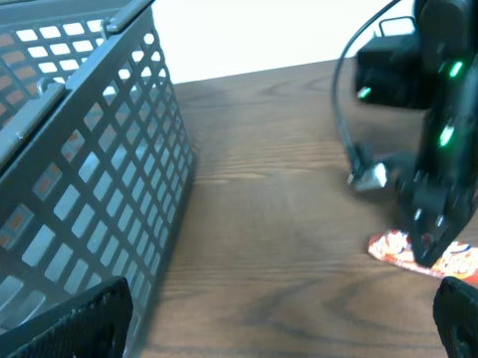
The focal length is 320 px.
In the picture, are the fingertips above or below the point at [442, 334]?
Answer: In the picture, the fingertips are above the point at [442, 334].
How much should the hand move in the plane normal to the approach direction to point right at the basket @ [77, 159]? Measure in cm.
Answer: You'd move 15.1 cm left and 2.0 cm down.
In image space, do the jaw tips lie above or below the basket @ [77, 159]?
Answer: The jaw tips appear below the basket @ [77, 159] in the image.
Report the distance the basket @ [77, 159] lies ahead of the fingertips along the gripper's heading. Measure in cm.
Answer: Approximately 15.0 cm.
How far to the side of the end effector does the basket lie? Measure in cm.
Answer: Estimate: 15.1 cm left.
